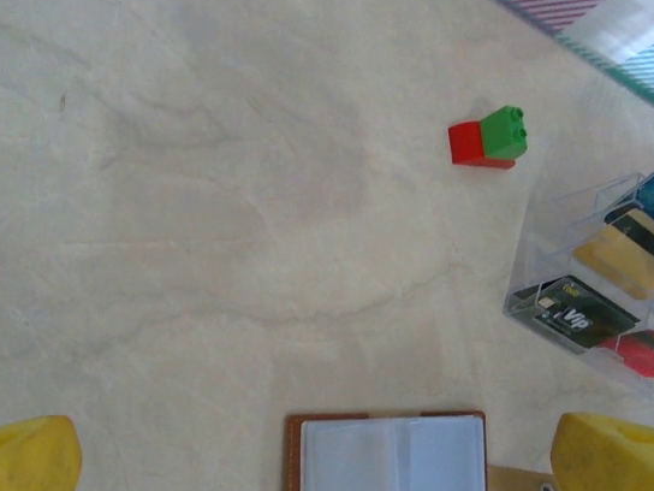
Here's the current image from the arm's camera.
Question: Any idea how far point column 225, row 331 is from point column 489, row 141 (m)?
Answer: It comes to 0.254 meters.

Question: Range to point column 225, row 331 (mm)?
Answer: The camera is 285 millimeters from point column 225, row 331.

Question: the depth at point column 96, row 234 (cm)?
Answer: Looks like 26.3 centimeters.

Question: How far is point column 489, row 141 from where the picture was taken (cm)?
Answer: Point column 489, row 141 sits about 38.3 centimeters away.

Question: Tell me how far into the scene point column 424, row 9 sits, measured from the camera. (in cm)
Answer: Depth: 41.9 centimeters.

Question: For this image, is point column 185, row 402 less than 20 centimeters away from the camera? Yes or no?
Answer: no

